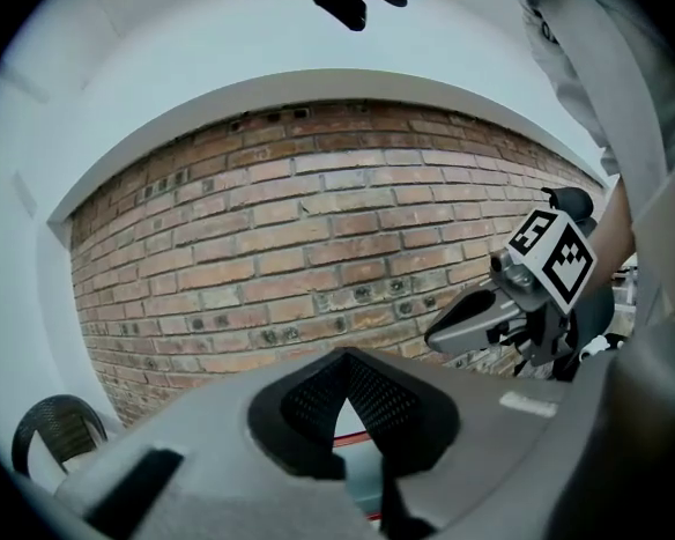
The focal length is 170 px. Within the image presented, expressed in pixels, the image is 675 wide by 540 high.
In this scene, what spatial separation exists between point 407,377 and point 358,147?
50.4 centimetres

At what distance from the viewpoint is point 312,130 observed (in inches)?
15.26

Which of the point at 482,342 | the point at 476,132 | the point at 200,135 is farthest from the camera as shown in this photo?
the point at 476,132

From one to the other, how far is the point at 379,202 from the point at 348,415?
1.958 ft

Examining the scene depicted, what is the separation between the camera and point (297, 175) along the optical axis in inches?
15.55

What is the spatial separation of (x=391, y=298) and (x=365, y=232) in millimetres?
179

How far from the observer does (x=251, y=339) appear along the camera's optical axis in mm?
401

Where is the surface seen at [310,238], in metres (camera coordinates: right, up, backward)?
(-0.064, 0.074, -0.403)

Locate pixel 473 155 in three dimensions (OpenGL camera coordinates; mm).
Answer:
(467, 392, -438)

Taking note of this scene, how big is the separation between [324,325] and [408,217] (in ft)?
1.15

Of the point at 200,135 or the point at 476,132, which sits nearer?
the point at 200,135

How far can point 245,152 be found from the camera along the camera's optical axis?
374 millimetres

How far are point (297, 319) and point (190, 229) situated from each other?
37.0 centimetres

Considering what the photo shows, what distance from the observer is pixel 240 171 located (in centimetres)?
37.7

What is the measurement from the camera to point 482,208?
448mm

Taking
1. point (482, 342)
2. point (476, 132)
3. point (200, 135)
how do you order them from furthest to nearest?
point (476, 132), point (200, 135), point (482, 342)

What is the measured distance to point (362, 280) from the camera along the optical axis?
0.42m

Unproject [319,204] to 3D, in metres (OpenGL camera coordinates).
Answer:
(-0.043, 0.159, -0.402)

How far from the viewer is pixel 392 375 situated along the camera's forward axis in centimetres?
7.0

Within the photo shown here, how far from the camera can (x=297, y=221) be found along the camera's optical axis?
40.1 cm

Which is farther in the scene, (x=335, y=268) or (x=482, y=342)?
(x=335, y=268)

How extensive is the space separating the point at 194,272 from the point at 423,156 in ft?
2.32

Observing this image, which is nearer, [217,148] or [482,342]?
[482,342]
